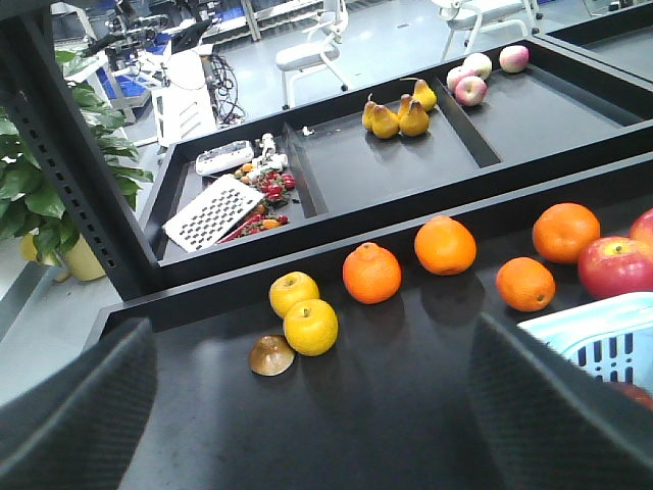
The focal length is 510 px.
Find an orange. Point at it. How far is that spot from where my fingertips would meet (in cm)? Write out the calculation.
Where the fingertips would meet: pixel (316, 350), depth ~ 12.0 cm
Orange: pixel (567, 227), depth ~ 73.6 cm
Ahead = object depth - fingertip depth = 73.6 - 12.0 = 61.6 cm
Right of the fingertips ~ 36.3 cm
Down from the fingertips ~ -2.5 cm
Distance = sqrt(ahead**2 + right**2 + down**2) = sqrt(61.6**2 + 36.3**2 + (-2.5)**2) = 71.5 cm
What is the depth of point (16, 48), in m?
0.691
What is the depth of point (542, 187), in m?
0.845
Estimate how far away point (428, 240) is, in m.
0.794
